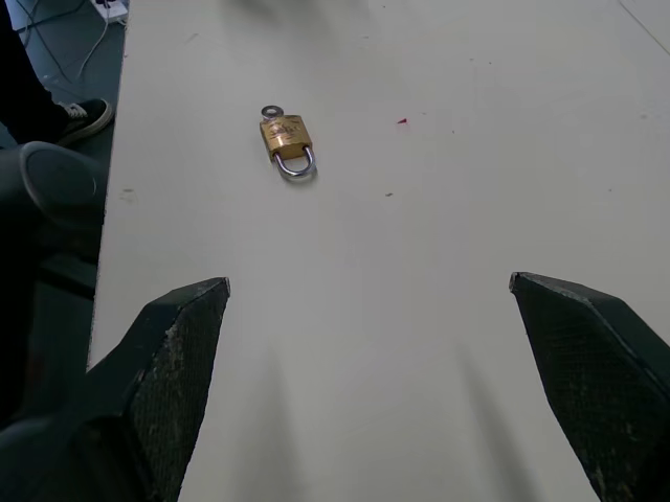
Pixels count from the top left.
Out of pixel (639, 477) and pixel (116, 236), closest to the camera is pixel (639, 477).
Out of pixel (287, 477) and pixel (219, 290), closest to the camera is pixel (219, 290).
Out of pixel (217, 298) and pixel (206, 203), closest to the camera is pixel (217, 298).
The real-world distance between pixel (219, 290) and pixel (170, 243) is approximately 112 mm.
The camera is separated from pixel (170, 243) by 197 mm.
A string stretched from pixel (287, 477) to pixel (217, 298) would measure 85 mm.
